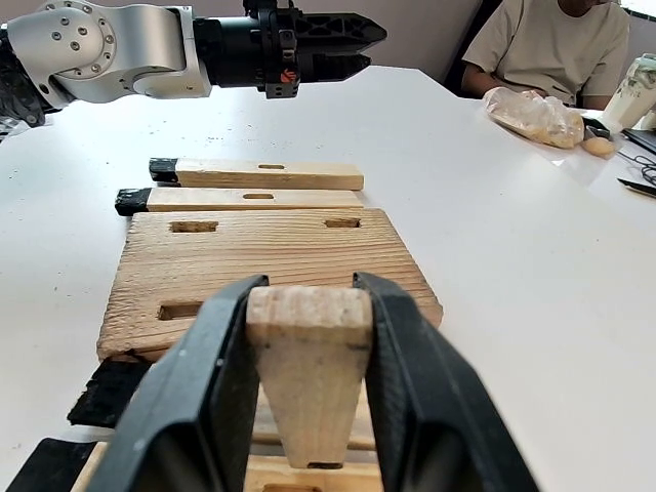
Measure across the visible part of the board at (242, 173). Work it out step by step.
Real size ~ 23.3 cm
Opposite edges: (150, 171), (363, 177)
Apparent size = sqrt((363 - 150)**2 + (177 - 171)**2) = 213 px
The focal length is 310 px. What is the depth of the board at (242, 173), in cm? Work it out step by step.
Depth = focal length * real size / apparent size = 310 * 23.3 / 213 = 33.9 cm
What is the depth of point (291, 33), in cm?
23.3
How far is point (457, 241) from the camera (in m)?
0.336
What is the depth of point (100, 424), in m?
0.164
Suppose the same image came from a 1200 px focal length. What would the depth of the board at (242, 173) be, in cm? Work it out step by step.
Depth = focal length * real size / apparent size = 1200 * 23.3 / 213 = 131.3 cm
